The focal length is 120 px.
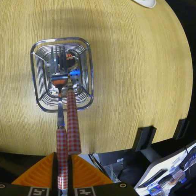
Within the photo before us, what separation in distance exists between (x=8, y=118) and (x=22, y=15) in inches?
11.11

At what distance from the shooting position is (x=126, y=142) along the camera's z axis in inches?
12.55

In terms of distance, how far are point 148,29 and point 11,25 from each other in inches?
12.73

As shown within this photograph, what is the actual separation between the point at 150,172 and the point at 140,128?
0.266 metres

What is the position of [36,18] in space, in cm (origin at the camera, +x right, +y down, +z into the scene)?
(-11.3, -19.9, 19.2)

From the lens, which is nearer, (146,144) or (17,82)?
(17,82)

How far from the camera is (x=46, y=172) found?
0.262 ft

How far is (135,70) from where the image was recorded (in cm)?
26.9

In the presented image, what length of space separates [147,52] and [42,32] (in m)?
0.238

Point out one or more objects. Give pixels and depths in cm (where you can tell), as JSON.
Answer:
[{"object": "spoon", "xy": [60, 114]}, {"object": "wire cutlery holder", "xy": [76, 83]}, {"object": "wooden table", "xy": [140, 76], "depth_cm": 27.5}]

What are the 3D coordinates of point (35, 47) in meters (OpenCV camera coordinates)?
(-0.116, -0.120, 0.207)

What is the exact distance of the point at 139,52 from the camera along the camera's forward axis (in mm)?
263

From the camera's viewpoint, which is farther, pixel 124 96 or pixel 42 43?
pixel 124 96

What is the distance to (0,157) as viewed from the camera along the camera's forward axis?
0.233 m

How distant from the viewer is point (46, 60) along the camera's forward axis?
0.216m

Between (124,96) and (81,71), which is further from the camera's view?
(124,96)

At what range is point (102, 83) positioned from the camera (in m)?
0.258

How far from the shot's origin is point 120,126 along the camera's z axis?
297 mm
